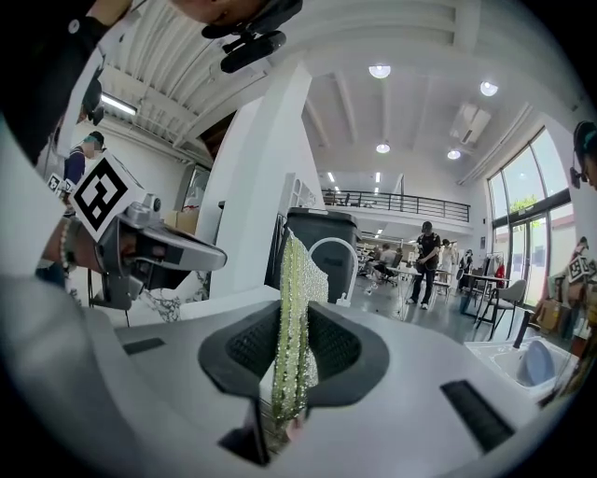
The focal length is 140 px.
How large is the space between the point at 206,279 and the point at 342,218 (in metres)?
0.966

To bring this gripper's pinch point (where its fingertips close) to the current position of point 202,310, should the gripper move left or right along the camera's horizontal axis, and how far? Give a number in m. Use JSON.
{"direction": "left", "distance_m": 0.302}

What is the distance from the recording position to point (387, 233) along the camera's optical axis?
5263 mm

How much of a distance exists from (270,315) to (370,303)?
2.718 m

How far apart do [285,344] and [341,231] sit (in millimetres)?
876

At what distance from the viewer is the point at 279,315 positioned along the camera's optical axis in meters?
0.087

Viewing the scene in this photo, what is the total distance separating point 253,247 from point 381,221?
603.3 centimetres

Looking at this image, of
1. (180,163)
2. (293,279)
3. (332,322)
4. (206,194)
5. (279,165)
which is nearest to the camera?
(332,322)

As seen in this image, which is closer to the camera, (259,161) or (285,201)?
(259,161)

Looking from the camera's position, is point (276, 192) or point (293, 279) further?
point (276, 192)

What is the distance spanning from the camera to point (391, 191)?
5.227 meters

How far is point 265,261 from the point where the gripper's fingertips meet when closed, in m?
0.737

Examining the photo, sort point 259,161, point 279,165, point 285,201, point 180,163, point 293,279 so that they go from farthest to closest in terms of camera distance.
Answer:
point 180,163, point 285,201, point 279,165, point 259,161, point 293,279

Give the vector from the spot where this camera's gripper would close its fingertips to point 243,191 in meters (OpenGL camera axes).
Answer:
(-0.274, 0.267, -0.575)

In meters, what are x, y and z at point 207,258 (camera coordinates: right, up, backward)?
(-0.102, -0.028, -0.140)

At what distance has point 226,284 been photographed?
65.1cm

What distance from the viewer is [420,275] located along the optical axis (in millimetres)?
2128

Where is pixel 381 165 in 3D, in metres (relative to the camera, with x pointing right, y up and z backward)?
(3.357, 2.747, -4.901)

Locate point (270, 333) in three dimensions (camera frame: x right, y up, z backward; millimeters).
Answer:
(-18, -66, -80)

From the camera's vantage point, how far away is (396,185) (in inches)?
198.56

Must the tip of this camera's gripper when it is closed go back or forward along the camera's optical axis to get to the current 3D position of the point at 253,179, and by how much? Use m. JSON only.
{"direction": "forward", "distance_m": 0.558}

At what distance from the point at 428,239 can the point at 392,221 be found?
3.330 meters

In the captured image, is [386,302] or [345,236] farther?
[386,302]

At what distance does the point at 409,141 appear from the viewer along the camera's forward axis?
387.5cm

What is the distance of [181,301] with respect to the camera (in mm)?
633

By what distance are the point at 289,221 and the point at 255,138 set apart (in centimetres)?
59.9

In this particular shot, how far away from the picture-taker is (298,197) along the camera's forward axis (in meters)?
2.402
